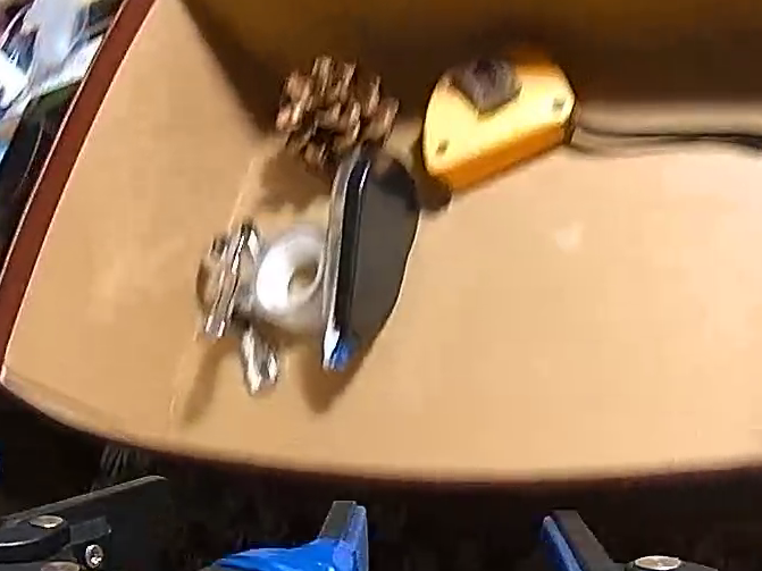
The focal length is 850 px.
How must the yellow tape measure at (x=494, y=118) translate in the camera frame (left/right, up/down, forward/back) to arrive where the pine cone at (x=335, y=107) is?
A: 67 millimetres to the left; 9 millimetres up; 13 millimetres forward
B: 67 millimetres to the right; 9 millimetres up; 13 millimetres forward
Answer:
A
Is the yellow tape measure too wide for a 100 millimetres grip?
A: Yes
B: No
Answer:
B
